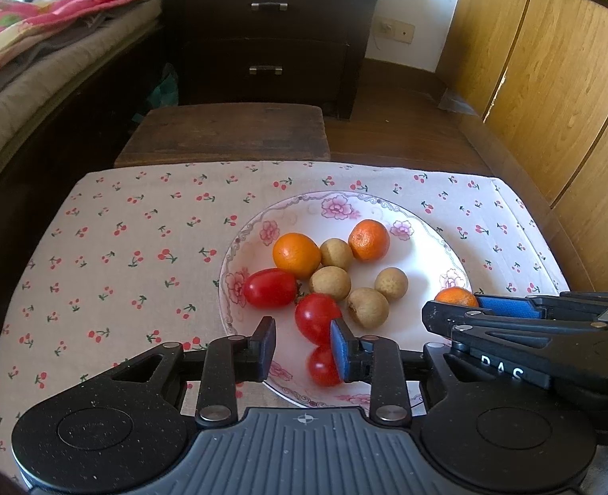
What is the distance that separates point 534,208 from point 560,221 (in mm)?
106

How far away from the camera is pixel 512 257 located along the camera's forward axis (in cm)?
27.0

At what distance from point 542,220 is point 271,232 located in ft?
2.56

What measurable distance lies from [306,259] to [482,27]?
3.691ft

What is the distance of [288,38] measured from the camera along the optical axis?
2.189 ft

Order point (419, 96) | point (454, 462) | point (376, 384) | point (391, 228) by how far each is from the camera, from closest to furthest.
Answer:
1. point (454, 462)
2. point (376, 384)
3. point (391, 228)
4. point (419, 96)

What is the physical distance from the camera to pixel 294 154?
0.34 metres

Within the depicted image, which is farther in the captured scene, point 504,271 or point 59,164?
point 59,164

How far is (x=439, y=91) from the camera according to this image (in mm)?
1091

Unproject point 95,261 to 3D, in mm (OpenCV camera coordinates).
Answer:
(-190, 11, 224)

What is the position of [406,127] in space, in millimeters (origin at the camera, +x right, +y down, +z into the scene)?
(355, -420, 940)

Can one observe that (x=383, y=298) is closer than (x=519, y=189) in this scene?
Yes

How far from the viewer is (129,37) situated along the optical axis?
0.44 metres

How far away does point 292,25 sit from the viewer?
25.11 inches

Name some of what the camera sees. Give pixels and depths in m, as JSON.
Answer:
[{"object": "small tomato", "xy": [323, 365], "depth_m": 0.170}, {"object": "plate", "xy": [421, 260], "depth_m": 0.240}]

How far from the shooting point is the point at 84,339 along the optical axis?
17.7cm

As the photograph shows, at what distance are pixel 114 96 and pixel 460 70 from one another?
1152 millimetres

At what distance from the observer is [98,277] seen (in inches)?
8.45
